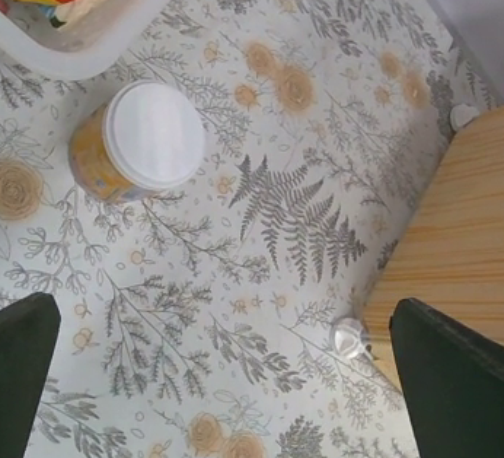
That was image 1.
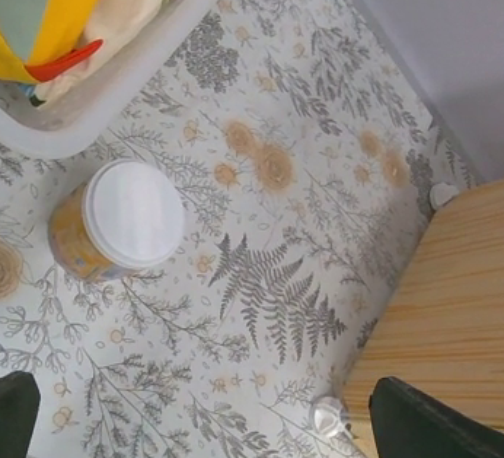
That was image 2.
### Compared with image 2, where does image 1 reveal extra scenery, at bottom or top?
bottom

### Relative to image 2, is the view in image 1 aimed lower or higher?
lower

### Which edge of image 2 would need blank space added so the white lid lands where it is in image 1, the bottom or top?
bottom

